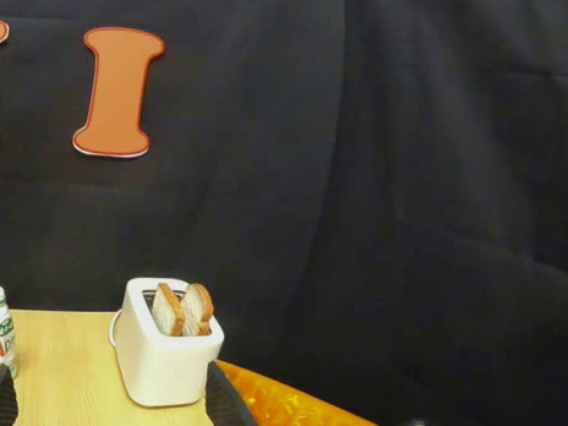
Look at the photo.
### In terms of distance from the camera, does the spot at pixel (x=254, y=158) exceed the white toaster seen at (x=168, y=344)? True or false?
true

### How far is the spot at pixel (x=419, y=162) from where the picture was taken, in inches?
30.7 in

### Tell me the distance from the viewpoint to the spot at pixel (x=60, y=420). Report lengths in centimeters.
41.8 cm

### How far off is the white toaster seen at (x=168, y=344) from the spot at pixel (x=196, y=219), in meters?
0.419 m

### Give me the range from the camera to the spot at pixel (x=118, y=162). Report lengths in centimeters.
71.2 cm

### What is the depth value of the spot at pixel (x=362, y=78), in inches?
34.6 in

